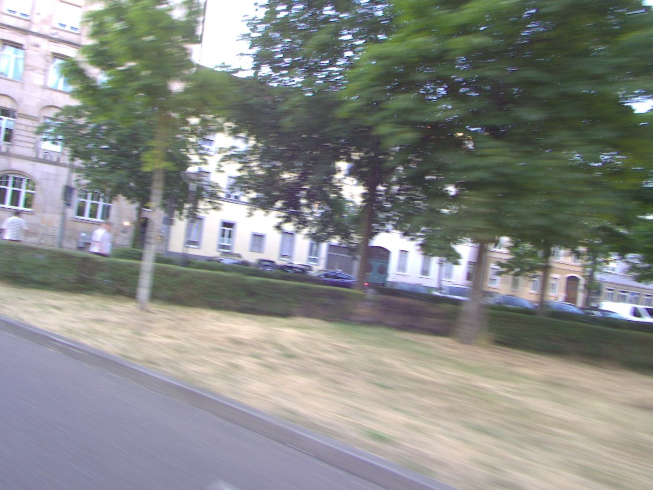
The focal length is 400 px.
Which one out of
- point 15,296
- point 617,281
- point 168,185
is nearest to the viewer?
point 15,296

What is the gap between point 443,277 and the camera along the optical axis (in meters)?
38.3

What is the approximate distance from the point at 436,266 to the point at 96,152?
31063 mm

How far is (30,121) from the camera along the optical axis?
86.7 ft

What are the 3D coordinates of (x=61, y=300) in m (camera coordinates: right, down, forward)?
(-4.69, 0.95, 6.94)

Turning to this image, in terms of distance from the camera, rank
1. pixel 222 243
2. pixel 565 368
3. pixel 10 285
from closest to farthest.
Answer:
pixel 565 368, pixel 10 285, pixel 222 243

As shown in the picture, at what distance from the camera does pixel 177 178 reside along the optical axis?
17.2m

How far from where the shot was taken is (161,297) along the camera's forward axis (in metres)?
8.25

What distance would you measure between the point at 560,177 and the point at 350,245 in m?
23.6

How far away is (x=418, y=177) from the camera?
8.09m

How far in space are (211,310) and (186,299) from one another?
589 mm

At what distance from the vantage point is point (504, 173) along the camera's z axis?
6.31m

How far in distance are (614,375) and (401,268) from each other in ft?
96.8

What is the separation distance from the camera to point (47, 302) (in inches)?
259

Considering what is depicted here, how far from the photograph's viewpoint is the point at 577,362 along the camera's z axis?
8.30 meters

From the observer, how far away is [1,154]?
25490 millimetres

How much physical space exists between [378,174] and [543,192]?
6520mm

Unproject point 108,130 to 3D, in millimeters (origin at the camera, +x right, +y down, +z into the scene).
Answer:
(-7733, -3898, 14114)

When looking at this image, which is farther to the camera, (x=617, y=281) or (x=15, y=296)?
(x=617, y=281)

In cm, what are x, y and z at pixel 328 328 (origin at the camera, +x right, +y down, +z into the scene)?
(3, 154, 771)

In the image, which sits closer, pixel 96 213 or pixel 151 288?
pixel 151 288

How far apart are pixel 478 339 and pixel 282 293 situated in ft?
13.2

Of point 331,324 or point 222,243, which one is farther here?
point 222,243
